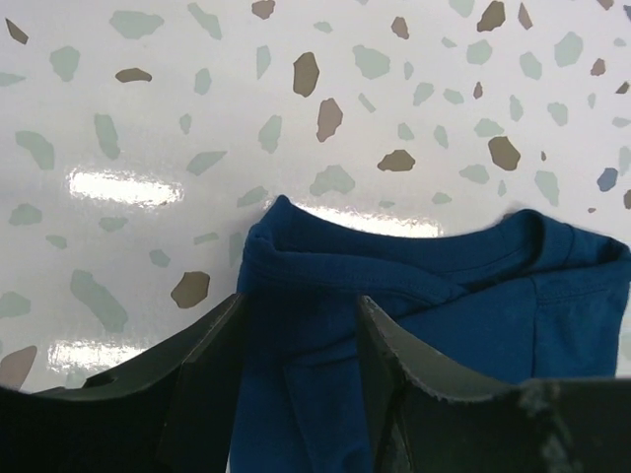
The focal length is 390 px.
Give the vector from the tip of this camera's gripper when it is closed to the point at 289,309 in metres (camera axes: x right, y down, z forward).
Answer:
(-0.006, 0.007, 0.023)

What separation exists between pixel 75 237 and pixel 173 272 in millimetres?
42

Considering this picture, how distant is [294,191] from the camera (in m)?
0.181

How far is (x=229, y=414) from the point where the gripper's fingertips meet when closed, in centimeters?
4.8

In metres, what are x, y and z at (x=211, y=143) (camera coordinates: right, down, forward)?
(-0.049, -0.043, 0.171)

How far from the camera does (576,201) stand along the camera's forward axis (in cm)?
21.6

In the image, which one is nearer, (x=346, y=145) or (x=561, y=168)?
(x=346, y=145)

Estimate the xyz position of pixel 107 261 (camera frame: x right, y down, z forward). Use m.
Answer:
(-0.093, 0.009, 0.165)

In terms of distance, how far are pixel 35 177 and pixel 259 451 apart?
0.505 ft

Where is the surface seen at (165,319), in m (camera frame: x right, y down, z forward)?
(-0.070, 0.036, 0.172)

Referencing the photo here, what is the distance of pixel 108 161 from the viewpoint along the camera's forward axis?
0.534ft

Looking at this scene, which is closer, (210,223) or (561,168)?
(210,223)

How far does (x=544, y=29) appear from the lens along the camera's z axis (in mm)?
205

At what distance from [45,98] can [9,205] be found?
0.153 feet

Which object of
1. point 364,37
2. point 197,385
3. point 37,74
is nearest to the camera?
point 197,385

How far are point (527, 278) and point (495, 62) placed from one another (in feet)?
0.373

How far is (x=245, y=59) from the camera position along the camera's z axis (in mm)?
173

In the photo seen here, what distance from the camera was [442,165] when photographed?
197mm

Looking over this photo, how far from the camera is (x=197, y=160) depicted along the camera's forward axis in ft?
0.560

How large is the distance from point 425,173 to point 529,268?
0.074 meters

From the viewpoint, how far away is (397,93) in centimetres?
18.9

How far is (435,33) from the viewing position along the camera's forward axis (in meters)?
0.192

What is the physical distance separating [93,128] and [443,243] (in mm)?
170

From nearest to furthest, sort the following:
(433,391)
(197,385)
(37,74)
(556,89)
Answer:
(433,391)
(197,385)
(37,74)
(556,89)

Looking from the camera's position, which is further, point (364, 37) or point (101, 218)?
point (364, 37)

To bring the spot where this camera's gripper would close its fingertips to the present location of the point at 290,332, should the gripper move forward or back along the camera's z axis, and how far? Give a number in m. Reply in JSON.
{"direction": "forward", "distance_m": 0.025}

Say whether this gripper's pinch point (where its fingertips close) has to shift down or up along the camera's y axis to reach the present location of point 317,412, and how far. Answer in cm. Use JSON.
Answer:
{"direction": "down", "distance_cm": 5.5}
